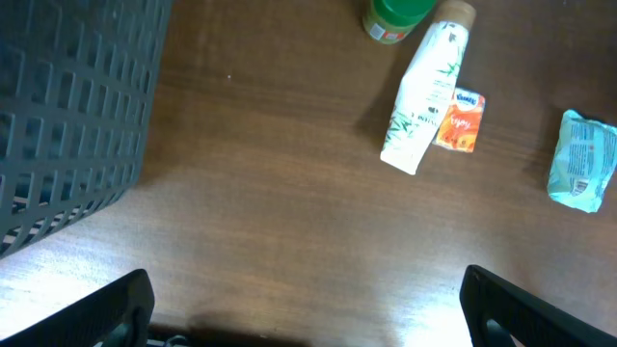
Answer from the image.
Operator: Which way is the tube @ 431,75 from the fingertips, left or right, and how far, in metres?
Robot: It comes to 0.150 metres right.
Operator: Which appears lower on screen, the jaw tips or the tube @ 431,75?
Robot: In the photo, the jaw tips appear lower than the tube @ 431,75.
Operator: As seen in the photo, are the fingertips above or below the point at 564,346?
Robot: In the photo, the fingertips are above the point at 564,346.
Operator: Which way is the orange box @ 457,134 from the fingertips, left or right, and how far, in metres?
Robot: It comes to 0.189 metres right.
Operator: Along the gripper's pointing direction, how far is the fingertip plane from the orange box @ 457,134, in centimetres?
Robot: 31.2 centimetres ahead.
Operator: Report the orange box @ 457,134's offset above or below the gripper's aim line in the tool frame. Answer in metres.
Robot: The gripper should go 0.058 metres down.
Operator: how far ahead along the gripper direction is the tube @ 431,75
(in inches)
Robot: Looks like 13.0 inches.
